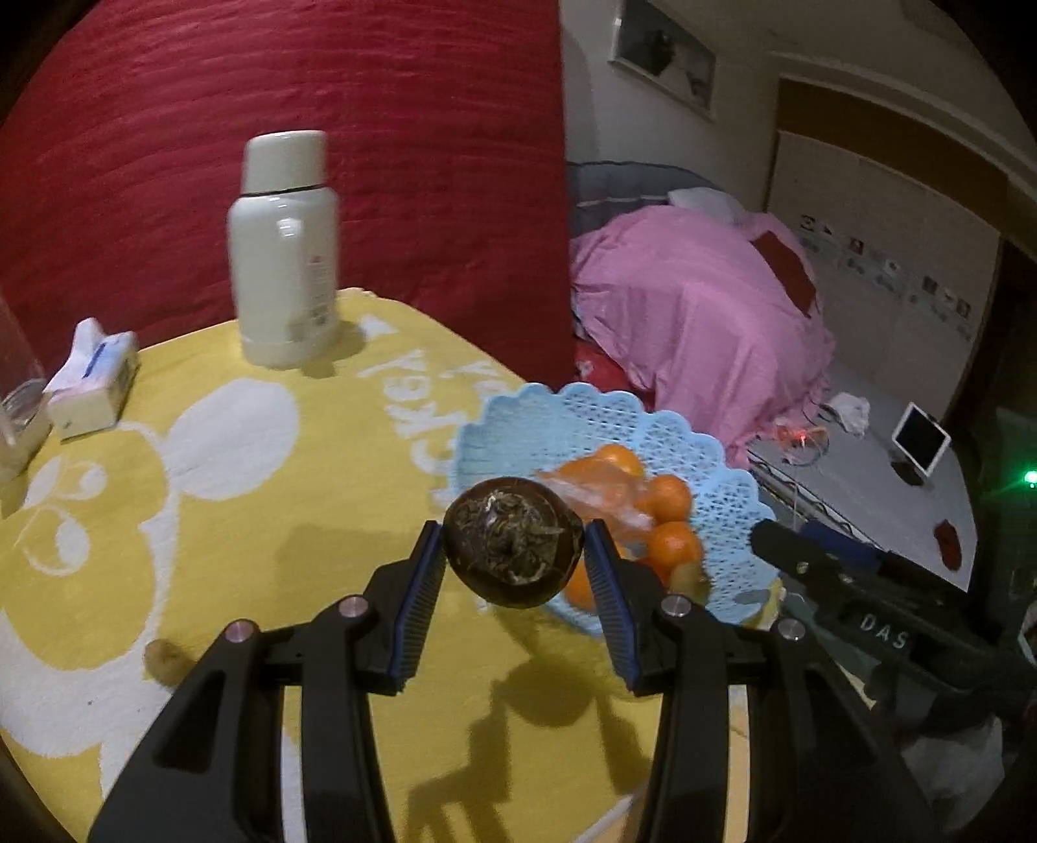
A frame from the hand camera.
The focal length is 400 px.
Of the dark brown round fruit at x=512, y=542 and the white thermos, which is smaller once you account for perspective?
the dark brown round fruit
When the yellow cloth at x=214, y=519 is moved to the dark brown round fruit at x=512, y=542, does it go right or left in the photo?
right
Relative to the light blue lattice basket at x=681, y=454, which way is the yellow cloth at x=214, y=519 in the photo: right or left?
left
